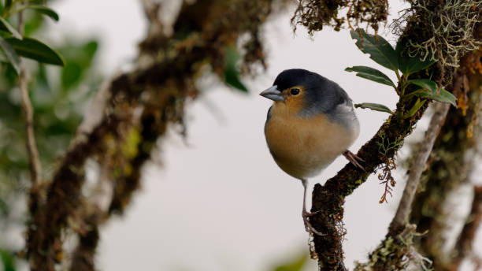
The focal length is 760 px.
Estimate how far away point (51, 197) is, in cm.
69.5
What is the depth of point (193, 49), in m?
0.74
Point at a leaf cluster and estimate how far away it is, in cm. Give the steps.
Location: (400, 71)
Edge pixels: (350, 33), (454, 105)
Span in the image = sqrt((454 - 350)^2 + (105 - 33)^2) = 126 px
True span ≈ 7.2 cm
Distance from the camera = focal length * true span / span in the image = 760 * 7.2 / 126 = 43.4 cm
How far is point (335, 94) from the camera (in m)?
0.54
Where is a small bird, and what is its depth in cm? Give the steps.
Location: (309, 127)
Edge pixels: (304, 70), (318, 234)
Span in the image = sqrt((318 - 304)^2 + (234 - 70)^2) = 165 px
True span ≈ 11.1 cm
Distance from the camera = focal length * true span / span in the image = 760 * 11.1 / 165 = 51.1 cm
